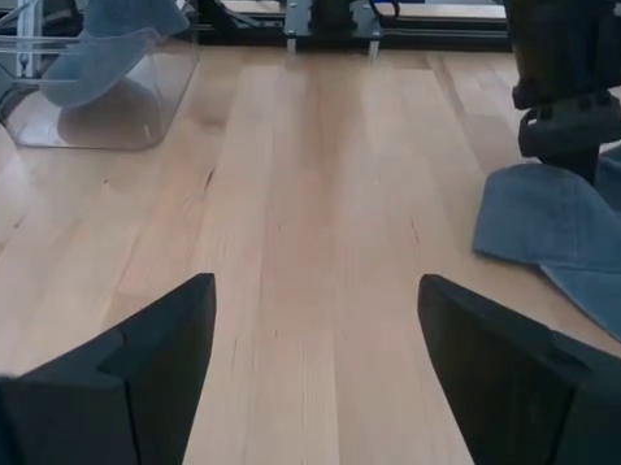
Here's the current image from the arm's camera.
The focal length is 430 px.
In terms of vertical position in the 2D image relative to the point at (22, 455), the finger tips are further up.
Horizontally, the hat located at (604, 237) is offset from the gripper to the right.
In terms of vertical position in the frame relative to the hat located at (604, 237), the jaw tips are further down.
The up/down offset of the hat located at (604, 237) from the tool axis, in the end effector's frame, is 4.2 cm down.
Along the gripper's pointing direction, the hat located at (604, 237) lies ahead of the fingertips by 15.9 cm.
